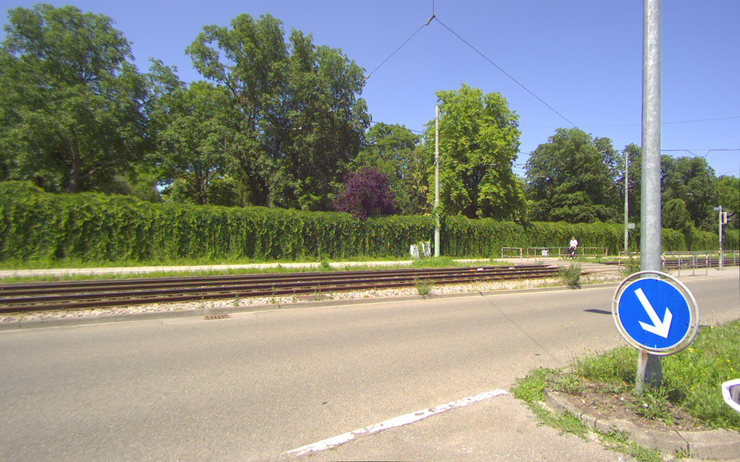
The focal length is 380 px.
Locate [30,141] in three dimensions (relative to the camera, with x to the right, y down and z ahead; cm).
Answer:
(-1693, -439, 1877)

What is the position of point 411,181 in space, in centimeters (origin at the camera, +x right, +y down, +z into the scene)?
(547, -703, 5320)

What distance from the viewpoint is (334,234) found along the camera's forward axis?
22.9 metres

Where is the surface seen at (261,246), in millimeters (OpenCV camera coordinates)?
(-6082, 673, 20714)

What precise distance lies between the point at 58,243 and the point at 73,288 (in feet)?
25.2

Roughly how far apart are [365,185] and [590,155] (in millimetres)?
29081

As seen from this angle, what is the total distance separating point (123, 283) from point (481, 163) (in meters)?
30.9

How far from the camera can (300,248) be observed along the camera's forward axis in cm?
2182

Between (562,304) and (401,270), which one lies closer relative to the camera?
(562,304)

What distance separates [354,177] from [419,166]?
77.0 feet

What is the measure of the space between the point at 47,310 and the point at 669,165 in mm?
73149

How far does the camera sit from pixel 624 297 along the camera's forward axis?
3528 mm

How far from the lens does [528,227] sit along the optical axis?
1276 inches

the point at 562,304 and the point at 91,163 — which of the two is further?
the point at 91,163

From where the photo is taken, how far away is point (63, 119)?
65.0 ft

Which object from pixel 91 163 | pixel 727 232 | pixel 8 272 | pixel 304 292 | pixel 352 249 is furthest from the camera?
pixel 727 232

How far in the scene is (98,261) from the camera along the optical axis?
16.6m

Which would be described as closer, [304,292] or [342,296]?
[342,296]

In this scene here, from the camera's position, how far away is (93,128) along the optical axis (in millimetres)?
21452

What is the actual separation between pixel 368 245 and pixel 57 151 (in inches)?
805

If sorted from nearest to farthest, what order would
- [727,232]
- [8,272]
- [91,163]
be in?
1. [8,272]
2. [91,163]
3. [727,232]

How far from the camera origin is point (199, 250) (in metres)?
19.1

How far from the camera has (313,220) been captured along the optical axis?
2223 cm
